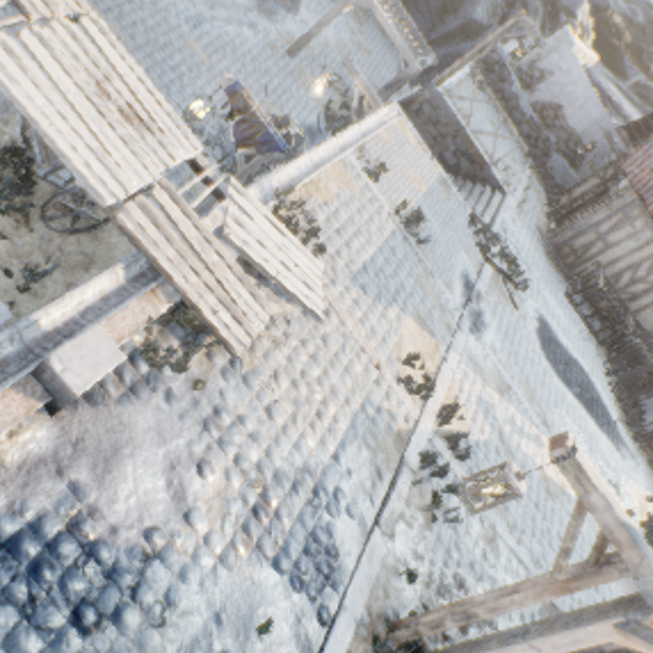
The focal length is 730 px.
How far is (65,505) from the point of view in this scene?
5755 mm

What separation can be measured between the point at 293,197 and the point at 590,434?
399 inches

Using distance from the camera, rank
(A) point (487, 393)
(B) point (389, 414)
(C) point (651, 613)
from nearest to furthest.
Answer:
(C) point (651, 613) < (B) point (389, 414) < (A) point (487, 393)

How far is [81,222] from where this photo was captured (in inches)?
490

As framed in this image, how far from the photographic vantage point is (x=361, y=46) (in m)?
30.2

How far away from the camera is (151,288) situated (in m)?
7.62

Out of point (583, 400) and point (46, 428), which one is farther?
point (583, 400)

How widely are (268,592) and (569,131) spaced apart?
2509cm

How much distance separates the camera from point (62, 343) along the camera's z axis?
6.45 metres

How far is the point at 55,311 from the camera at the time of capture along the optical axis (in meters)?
6.60

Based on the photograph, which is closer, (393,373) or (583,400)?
(393,373)

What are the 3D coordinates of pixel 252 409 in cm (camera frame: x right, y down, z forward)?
(-85, 96, 819)

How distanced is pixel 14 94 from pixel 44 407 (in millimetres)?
3285

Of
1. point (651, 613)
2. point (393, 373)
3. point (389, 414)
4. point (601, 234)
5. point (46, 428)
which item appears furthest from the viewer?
point (601, 234)

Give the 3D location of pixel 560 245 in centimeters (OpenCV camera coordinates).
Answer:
(728, -248, 2334)

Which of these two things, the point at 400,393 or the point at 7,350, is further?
the point at 400,393

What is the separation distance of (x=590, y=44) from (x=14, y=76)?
3784cm

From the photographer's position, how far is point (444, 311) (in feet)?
46.2

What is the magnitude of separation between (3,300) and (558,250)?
58.4 ft

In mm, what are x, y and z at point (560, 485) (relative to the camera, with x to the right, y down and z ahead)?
(4581, 3158, 14436)

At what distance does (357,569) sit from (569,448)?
3005 millimetres

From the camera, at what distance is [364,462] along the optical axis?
9434mm

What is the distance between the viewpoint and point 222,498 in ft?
23.5
